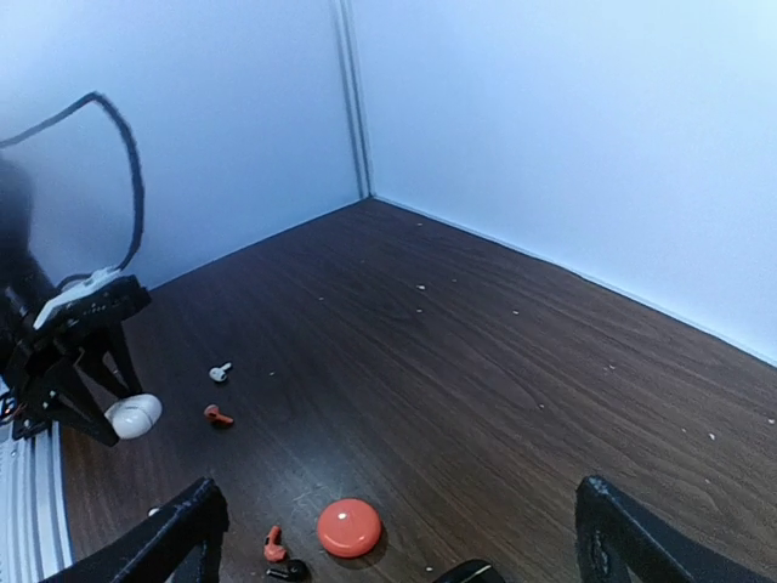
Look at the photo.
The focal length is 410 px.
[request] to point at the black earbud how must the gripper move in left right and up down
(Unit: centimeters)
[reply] left 7.4 cm, down 20.4 cm
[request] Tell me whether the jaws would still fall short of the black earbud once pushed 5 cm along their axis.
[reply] yep
